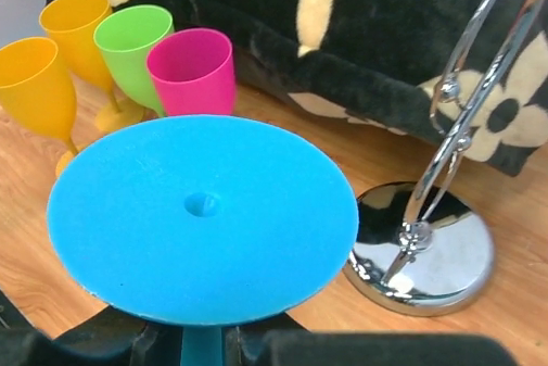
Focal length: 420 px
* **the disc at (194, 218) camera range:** 10.1 centimeters
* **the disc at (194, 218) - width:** 7.2 centimeters
